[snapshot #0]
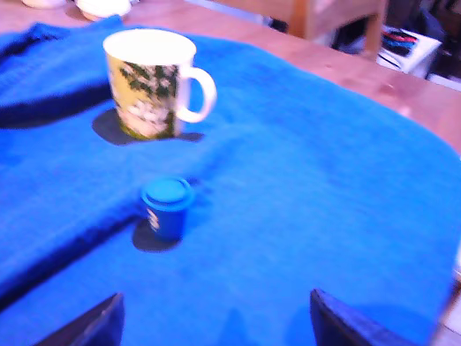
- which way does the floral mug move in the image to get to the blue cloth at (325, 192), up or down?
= down
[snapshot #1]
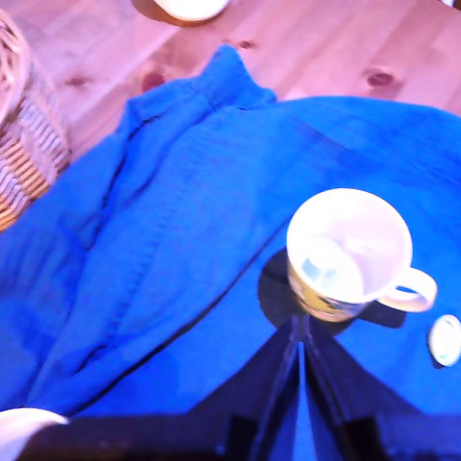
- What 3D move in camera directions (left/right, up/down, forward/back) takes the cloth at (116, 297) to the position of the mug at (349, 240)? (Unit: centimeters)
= right: 16.3 / up: 4.2 / back: 2.5
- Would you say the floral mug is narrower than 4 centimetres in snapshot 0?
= nope
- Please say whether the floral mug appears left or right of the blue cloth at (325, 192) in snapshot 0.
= left
